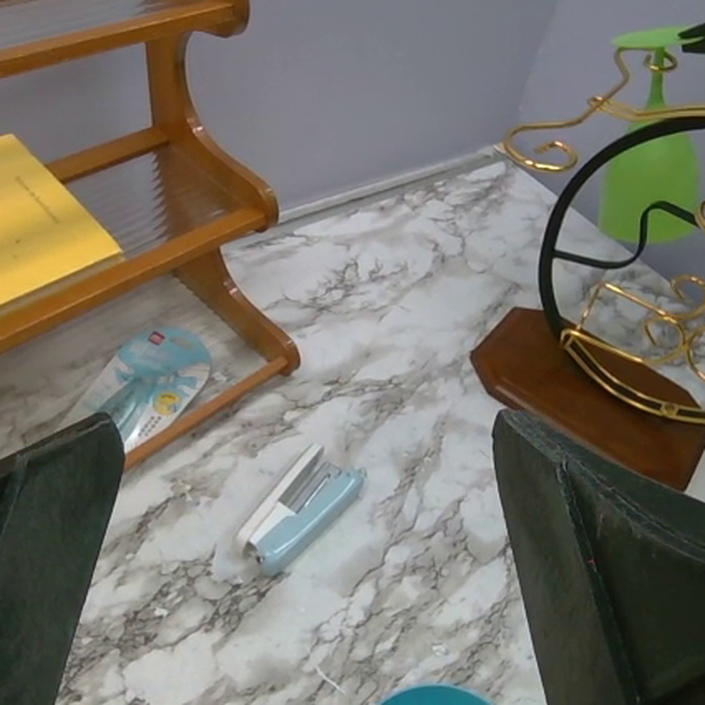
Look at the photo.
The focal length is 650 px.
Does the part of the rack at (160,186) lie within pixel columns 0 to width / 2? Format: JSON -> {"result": "yes"}
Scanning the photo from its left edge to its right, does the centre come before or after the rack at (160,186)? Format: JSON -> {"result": "after"}
